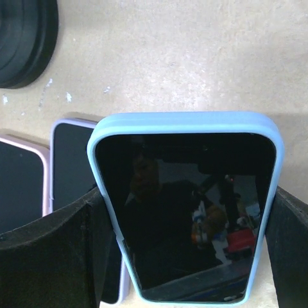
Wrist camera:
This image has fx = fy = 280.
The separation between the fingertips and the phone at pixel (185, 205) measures 2.7 centimetres.
